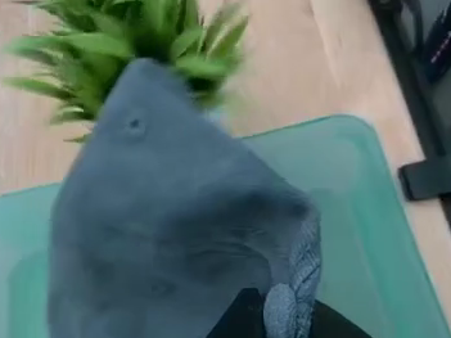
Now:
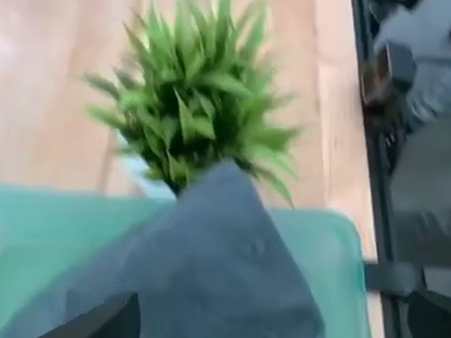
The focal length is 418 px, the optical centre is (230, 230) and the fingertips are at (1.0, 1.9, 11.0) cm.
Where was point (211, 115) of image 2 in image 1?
[127, 32]
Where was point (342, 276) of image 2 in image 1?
[370, 190]
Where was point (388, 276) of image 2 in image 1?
[446, 176]
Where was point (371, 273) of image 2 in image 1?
[417, 177]
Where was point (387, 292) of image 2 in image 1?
[448, 194]
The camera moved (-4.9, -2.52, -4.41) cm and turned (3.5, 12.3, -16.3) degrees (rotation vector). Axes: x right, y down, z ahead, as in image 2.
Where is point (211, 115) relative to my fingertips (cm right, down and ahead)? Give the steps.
In image 1: (127, 32)
Lens distortion: small
Without the rotation = (127, 32) rotated by (-3.5, -12.3, 16.3) degrees = (92, 17)
Shift in x = 92 - 211 = -119 px
Pixels from centre = 92 - 230 = -138 px
Depth = (focal length · move right - pixels from centre · move ahead) / shift = (418 · (-4.9) - (-138) · (-4.41)) / (-119) = (-2048.2 - 608.58) / (-119) = -2656.78 / (-119) = 22.3 cm
Right of the camera = (x - centre x) · depth / focal length = (211 - 230) · 22.3 / 418 = -1.0 cm
Down from the camera = (y - centre y) · depth / focal length = (115 - 230) · 22.3 / 418 = -6.1 cm
From the fingertips = (right, down, depth) - fingertips = (-1.0, -6.1, 22.3) - (1.0, 1.9, 11.0) = (-2.0, -8.0, 11.3) cm
Between the fingers? no
